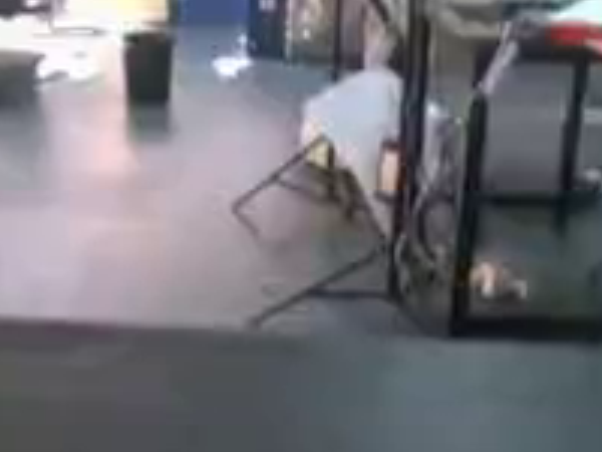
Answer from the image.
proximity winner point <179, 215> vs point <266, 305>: point <266, 305>
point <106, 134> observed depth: 4.7 meters
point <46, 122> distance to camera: 4.8 meters
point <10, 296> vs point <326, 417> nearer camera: point <326, 417>
